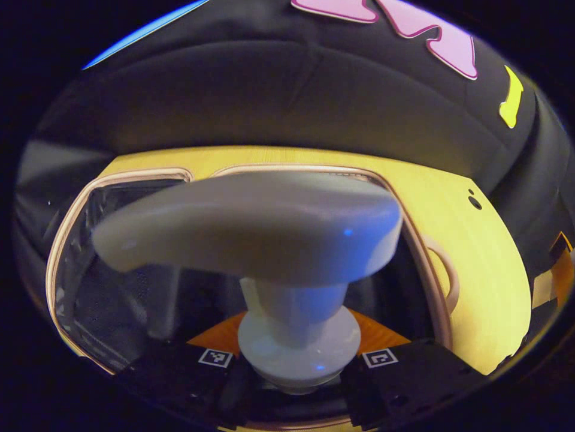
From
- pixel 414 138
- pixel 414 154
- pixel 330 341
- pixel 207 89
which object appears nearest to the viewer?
pixel 330 341

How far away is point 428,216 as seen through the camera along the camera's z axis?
0.991 ft

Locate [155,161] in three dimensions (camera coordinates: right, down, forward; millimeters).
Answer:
(-282, -130, 324)

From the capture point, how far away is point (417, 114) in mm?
246

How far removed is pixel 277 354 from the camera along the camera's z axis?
7.0 centimetres

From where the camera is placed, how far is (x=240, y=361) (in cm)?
6.4

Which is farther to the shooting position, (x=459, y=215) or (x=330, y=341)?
(x=459, y=215)

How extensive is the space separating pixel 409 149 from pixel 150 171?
1.670ft

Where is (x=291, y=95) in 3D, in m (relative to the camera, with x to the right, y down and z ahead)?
(0.001, -0.203, 0.237)

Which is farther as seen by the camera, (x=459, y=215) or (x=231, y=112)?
(x=459, y=215)

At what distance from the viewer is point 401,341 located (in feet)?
0.216

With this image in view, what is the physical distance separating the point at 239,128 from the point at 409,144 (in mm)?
345

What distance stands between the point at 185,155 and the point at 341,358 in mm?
419

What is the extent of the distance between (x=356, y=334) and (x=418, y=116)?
1.263 feet

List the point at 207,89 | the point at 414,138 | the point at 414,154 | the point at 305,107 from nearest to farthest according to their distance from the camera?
the point at 207,89 → the point at 305,107 → the point at 414,138 → the point at 414,154

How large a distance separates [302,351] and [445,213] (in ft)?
1.369

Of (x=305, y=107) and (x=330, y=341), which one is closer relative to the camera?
(x=330, y=341)

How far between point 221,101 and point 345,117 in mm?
204

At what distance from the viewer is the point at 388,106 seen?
0.795ft

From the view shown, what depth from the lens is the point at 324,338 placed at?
7.7 centimetres

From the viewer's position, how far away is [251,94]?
23.1 cm

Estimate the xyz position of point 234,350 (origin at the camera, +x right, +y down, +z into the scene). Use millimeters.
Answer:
(-28, 75, 71)

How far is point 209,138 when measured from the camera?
326 millimetres
